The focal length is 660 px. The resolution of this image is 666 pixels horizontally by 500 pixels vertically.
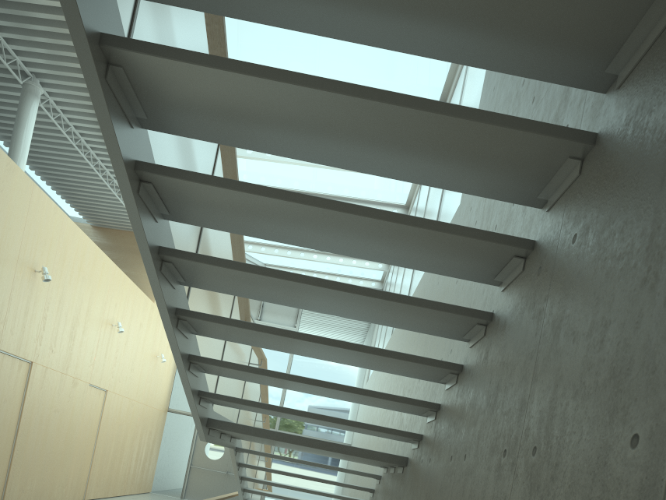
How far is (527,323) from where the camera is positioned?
238cm

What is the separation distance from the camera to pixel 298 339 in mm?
3438

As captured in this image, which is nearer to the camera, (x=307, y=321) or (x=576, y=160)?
(x=576, y=160)

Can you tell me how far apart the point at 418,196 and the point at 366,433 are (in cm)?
676

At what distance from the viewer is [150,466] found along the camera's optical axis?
599 inches

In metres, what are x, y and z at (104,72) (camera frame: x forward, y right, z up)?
(2.30, -0.71, 0.52)

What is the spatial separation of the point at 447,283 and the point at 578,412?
3.14 meters

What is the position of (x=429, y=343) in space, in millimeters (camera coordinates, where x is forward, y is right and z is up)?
(5047, 730, -683)

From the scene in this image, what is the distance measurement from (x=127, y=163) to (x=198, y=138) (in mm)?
278

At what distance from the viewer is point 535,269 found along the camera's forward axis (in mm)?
2468

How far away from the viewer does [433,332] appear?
338cm

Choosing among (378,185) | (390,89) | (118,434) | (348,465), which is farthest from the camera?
(348,465)

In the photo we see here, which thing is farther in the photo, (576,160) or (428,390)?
(428,390)

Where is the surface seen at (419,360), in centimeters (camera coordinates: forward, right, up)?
(341, 45, -55)

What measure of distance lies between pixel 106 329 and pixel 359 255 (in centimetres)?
943

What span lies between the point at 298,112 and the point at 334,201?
0.39 m

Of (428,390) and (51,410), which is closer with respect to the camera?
(428,390)

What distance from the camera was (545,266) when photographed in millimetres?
2355

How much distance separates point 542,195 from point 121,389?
11476 millimetres

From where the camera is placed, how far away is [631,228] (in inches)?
66.0

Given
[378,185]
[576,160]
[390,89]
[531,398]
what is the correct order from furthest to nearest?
[378,185] > [390,89] > [576,160] > [531,398]

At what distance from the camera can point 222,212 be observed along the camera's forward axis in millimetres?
2868

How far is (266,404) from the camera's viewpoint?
427 centimetres
